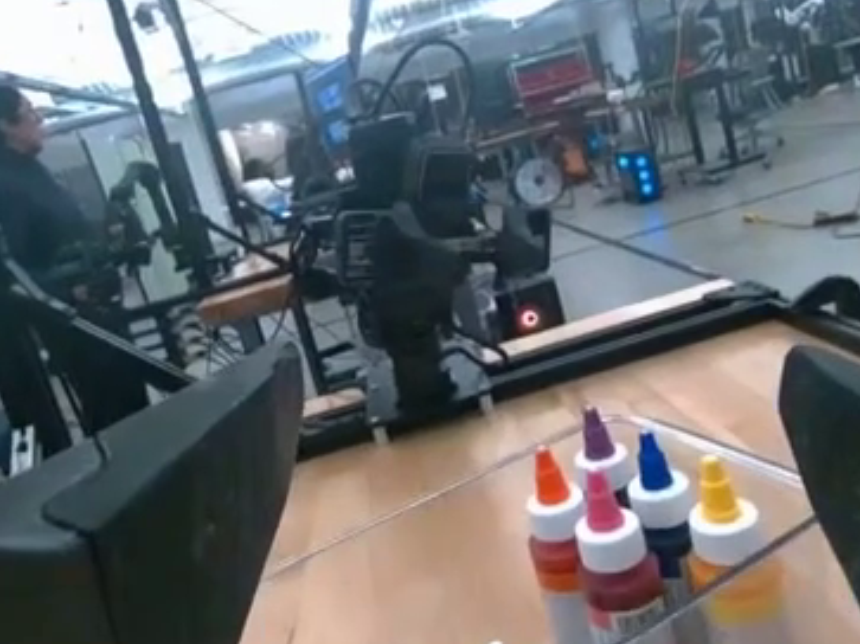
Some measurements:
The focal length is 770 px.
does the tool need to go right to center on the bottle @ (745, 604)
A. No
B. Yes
B. Yes

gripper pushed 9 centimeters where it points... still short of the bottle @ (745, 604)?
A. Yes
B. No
A. Yes

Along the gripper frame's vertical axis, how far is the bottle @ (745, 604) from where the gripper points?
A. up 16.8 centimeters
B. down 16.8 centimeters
B. down 16.8 centimeters

